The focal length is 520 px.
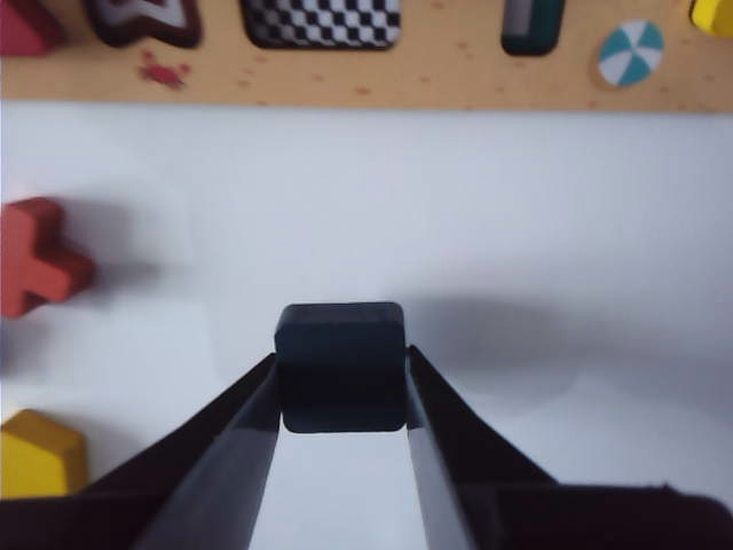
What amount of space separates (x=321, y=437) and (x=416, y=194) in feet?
0.28

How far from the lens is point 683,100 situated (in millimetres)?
118

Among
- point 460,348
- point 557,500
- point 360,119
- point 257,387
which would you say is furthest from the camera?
point 460,348

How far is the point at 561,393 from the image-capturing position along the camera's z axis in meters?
0.15

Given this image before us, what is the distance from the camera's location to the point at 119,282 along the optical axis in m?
0.15

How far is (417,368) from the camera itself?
10.7cm

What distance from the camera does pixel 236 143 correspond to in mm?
137

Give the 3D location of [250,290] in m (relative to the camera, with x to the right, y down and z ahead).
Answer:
(-0.036, 0.005, 0.152)

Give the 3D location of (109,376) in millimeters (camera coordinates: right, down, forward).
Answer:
(-84, 33, 166)

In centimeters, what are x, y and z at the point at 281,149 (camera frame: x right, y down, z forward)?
(-2.4, -3.3, 13.7)

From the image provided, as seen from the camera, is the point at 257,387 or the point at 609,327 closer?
the point at 257,387

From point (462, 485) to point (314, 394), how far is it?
0.06 metres

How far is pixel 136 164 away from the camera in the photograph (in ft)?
0.46

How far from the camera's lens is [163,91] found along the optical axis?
12.7 cm

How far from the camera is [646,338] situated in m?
0.15

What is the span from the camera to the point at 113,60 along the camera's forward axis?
4.83 inches

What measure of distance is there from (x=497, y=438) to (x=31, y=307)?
140 mm

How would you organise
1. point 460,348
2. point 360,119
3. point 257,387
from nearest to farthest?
point 257,387, point 360,119, point 460,348

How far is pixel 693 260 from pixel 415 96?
8.6 cm

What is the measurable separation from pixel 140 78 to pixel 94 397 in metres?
0.10

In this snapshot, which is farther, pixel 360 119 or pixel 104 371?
pixel 104 371

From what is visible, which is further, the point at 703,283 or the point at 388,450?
the point at 388,450
